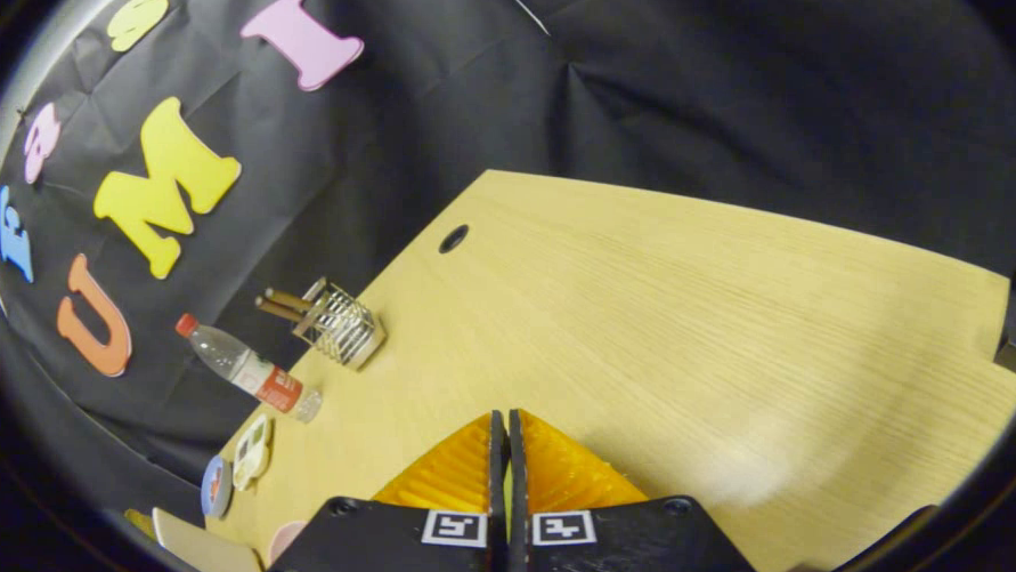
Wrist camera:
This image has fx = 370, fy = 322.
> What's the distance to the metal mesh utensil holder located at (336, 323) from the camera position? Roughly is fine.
41 cm.
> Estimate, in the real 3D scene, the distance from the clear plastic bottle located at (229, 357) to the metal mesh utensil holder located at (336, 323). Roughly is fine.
17 cm.
